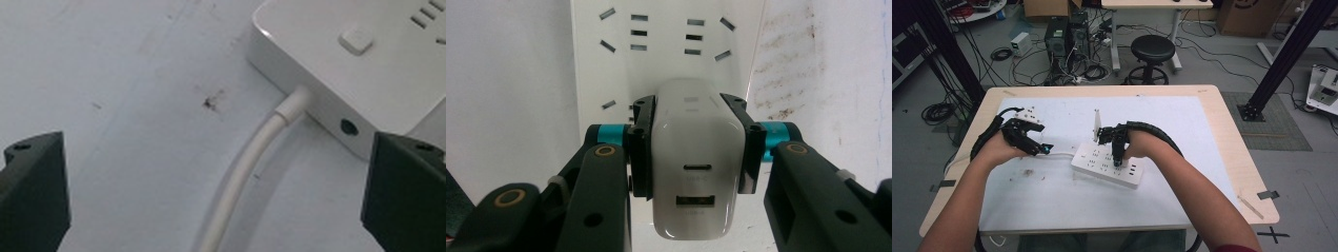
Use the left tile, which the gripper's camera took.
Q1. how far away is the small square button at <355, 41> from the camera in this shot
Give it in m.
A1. 0.193 meters

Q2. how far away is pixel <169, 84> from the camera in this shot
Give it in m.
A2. 0.219 meters

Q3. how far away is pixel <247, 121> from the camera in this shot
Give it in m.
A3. 0.212 meters

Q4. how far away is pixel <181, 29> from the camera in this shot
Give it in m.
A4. 0.233 meters

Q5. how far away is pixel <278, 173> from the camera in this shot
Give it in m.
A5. 0.201 meters

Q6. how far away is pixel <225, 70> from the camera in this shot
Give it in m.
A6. 0.223 meters

